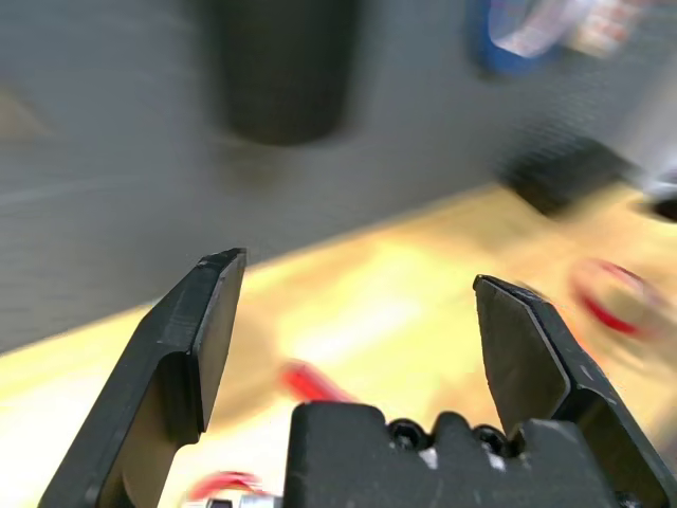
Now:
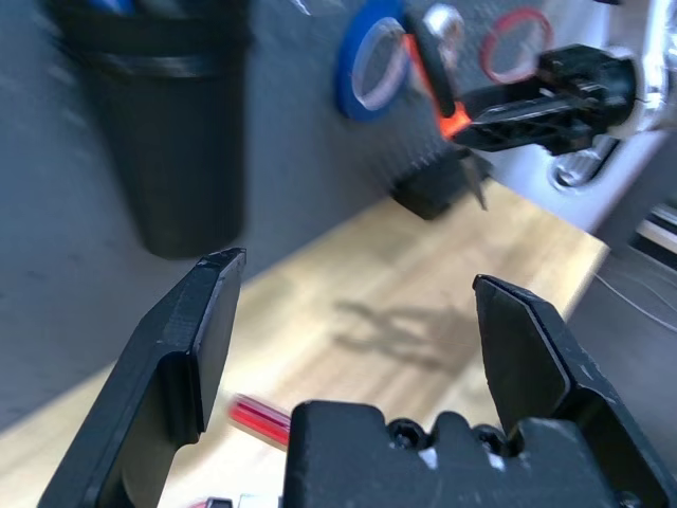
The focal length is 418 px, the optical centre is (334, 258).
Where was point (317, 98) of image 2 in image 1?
[447, 28]
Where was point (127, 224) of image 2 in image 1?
[205, 131]
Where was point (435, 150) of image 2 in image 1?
[562, 137]
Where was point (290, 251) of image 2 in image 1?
[378, 216]
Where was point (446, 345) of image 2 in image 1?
hidden
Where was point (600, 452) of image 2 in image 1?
on the gripper
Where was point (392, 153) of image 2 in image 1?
[515, 127]
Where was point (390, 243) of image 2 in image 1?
[493, 231]
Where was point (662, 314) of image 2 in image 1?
out of view
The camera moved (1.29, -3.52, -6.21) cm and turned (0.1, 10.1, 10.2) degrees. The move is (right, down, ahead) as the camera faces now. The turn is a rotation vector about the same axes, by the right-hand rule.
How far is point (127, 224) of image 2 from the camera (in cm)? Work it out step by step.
Match in image 1: (205, 131)
Lens distortion: small
Without the rotation = (205, 131) rotated by (-0.1, -10.1, -10.2) degrees = (96, 155)
Shift in y = 155 - 224 = -69 px
Pixels from centre = 155 - 258 = -103 px
Depth = (focal length · move down - pixels from centre · move ahead) / shift = (418 · (-3.52) - (-103) · (-6.21)) / (-69) = (-1471.36 - 639.63) / (-69) = -2110.99 / (-69) = 30.6 cm
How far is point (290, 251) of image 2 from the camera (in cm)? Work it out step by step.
Match in image 1: (378, 216)
Lens distortion: small
Without the rotation = (378, 216) rotated by (-0.1, -10.1, -10.2) degrees = (296, 216)
Shift in y = 216 - 251 = -35 px
Pixels from centre = 216 - 258 = -42 px
Depth = (focal length · move down - pixels from centre · move ahead) / shift = (418 · (-3.52) - (-42) · (-6.21)) / (-35) = (-1471.36 - 260.82) / (-35) = -1732.18 / (-35) = 49.5 cm
